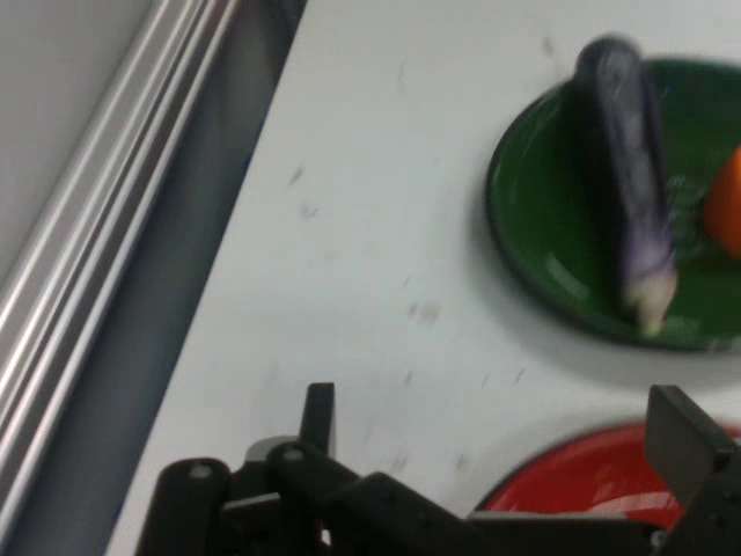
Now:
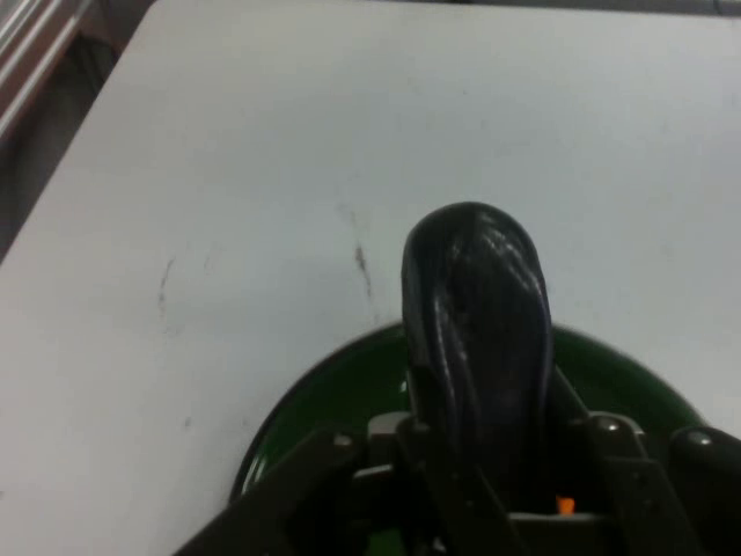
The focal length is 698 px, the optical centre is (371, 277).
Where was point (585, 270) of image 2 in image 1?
[722, 36]
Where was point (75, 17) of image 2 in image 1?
out of view
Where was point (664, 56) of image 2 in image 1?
out of view
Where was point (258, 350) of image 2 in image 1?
[475, 110]
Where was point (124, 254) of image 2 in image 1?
[363, 61]
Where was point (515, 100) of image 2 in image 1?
out of view
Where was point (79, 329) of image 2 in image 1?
[343, 109]
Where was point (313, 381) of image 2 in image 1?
[524, 113]
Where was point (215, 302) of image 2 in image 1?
[437, 85]
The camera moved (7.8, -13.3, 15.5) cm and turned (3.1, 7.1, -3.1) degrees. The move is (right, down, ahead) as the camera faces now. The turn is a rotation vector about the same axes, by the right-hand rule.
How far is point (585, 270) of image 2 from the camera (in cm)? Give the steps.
Same point in image 1: (722, 36)
Lens distortion: small
Without the rotation = (722, 36) rotated by (-3.1, -7.1, 3.1) degrees = (625, 105)
Disparity in y = 105 − 270 = -165 px
Pixels from centre = 105 − 277 = -172 px
Depth = (focal length × move down − pixels from centre × move ahead) ÷ disparity = (698 × (-13.3) − (-172) × 15.5) ÷ (-165) = (-9283.4 − (-2666)) ÷ (-165) = -6617.4 ÷ (-165) = 40.1 cm
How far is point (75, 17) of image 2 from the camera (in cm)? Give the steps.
Same point in image 1: out of view, so can't triangulate
Depth by eye ≈ 68.9 cm
